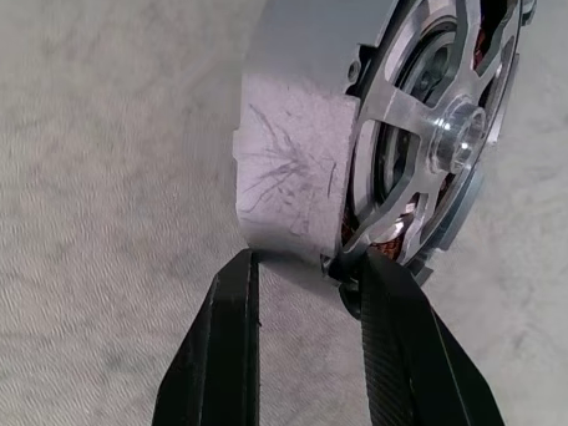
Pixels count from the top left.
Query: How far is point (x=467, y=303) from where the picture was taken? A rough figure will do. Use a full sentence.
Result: Along the camera's viewing axis, point (x=467, y=303) is 7 inches out.
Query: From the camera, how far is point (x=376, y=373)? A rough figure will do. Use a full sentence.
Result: Point (x=376, y=373) is at a depth of 3 inches.
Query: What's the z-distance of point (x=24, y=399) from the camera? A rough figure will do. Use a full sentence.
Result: Point (x=24, y=399) has a depth from the camera of 6 inches.
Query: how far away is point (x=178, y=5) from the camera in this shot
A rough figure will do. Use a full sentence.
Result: Measured from the camera, point (x=178, y=5) is 7 inches away.
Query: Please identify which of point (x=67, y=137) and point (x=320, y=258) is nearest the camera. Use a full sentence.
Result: The nearer to the camera, of point (x=67, y=137) and point (x=320, y=258), is point (x=320, y=258).
